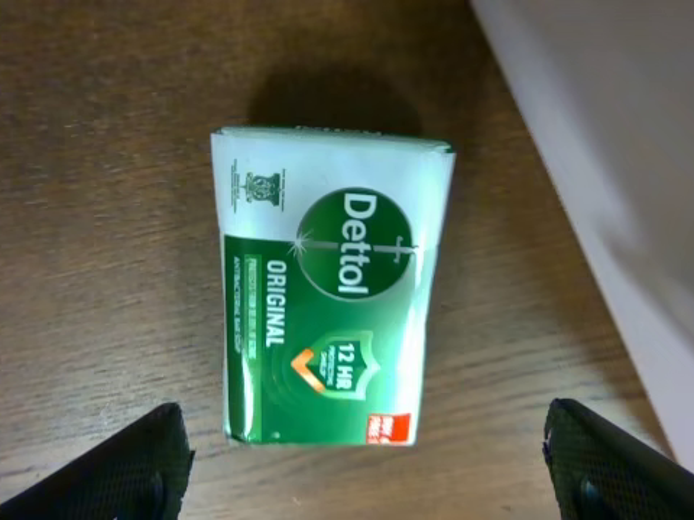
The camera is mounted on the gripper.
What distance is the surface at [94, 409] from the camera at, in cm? I'd estimate 16.5 centimetres.
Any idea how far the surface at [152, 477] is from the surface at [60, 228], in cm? It's about 9.4 centimetres.
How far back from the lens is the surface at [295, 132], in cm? About 11.1 centimetres from the camera.
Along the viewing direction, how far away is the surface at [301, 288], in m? 0.119 metres, roughly.
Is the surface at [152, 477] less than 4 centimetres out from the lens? nope
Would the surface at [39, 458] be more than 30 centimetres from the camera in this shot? nope
